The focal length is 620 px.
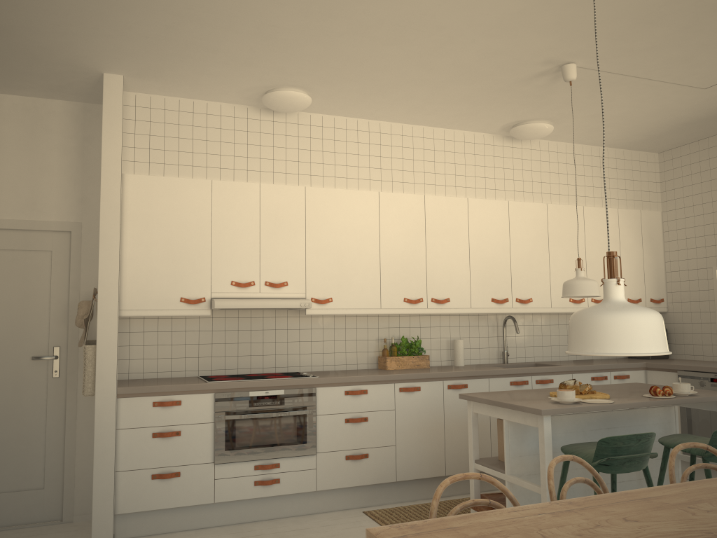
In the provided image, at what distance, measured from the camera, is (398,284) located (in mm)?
4847

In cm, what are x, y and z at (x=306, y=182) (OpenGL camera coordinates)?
(-39, 61, -465)

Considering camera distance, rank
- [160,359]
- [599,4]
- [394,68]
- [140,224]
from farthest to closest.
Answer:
[160,359] > [140,224] > [394,68] > [599,4]

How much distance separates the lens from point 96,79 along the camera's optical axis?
403 centimetres

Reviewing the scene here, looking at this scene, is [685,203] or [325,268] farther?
[685,203]

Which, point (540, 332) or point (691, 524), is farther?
point (540, 332)

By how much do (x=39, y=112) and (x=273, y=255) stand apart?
6.22ft

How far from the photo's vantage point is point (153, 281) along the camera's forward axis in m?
4.18

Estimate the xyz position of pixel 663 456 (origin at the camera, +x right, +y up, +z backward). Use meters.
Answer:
(1.64, -1.03, -3.33)

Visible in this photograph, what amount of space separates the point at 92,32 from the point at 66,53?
36 centimetres

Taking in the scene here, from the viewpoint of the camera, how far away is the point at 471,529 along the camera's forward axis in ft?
5.34

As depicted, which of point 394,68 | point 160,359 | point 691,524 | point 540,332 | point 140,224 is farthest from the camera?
point 540,332

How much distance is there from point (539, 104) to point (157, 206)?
285 centimetres

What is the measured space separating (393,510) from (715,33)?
357cm

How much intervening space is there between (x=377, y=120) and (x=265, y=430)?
2496 mm

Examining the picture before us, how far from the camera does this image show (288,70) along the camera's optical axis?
3.93 meters

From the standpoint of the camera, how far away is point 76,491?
4192 millimetres

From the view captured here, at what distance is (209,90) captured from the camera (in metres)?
4.25

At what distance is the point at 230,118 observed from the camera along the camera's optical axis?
4.49m

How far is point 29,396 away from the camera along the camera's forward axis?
13.7 ft

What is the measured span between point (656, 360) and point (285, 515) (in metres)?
3.58

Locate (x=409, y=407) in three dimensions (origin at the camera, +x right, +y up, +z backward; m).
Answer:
(0.37, -1.04, -4.54)

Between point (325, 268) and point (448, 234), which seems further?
point (448, 234)
